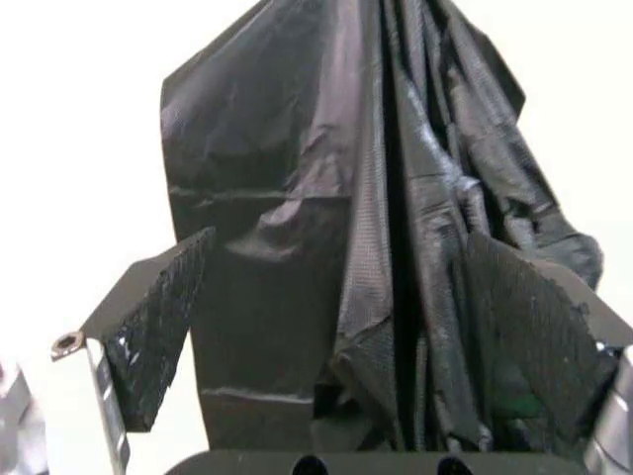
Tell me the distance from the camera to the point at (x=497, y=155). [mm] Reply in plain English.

168 millimetres from the camera.

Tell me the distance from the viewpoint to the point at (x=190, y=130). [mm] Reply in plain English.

Approximately 206 millimetres.

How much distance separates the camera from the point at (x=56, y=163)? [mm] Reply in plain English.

Its depth is about 212 millimetres.

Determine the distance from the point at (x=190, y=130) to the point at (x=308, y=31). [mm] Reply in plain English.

Approximately 89 millimetres.

